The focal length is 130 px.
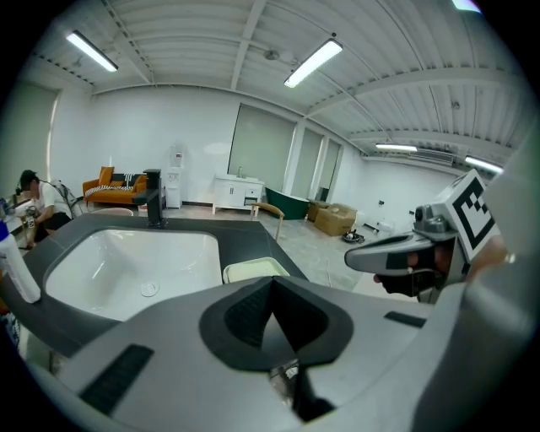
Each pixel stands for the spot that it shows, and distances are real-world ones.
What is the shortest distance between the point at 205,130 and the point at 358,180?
502.9 cm

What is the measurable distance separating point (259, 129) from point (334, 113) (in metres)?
1.838

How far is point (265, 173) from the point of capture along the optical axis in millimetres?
3035

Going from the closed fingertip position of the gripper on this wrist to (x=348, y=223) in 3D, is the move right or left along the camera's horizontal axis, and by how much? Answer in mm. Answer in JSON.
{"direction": "right", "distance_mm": 1678}

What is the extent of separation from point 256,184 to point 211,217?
108.3cm

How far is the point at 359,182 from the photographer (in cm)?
415.6

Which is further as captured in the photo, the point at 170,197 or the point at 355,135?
the point at 355,135

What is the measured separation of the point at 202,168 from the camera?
2.402 m

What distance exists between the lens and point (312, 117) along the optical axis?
2.628 metres

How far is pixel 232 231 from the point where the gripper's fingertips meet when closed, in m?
0.330

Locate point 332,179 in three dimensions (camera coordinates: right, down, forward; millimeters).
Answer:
(2070, -1147, 3843)

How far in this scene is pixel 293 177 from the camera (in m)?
3.225

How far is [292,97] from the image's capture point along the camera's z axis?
7.197 ft

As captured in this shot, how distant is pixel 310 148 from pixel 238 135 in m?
1.984

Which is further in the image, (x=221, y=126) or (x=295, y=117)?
(x=295, y=117)

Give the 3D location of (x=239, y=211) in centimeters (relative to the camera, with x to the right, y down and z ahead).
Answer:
(-68.0, -6.5, 280.0)

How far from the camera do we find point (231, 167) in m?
2.698

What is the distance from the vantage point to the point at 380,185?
3.416 meters

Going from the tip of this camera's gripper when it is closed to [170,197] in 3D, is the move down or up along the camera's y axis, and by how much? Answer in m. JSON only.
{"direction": "up", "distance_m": 0.375}

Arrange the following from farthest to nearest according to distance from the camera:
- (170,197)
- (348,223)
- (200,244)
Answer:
(348,223) → (170,197) → (200,244)

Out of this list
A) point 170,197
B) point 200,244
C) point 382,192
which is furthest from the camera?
point 382,192

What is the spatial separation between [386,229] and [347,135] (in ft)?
9.685

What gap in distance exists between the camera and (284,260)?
0.320 m

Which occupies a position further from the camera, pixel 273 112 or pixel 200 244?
pixel 273 112

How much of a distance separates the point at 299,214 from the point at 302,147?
1.827m

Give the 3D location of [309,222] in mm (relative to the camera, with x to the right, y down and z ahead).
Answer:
(967, 198, 3023)

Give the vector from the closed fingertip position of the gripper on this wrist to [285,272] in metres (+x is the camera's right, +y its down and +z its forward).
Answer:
(0.025, 0.068, 0.138)
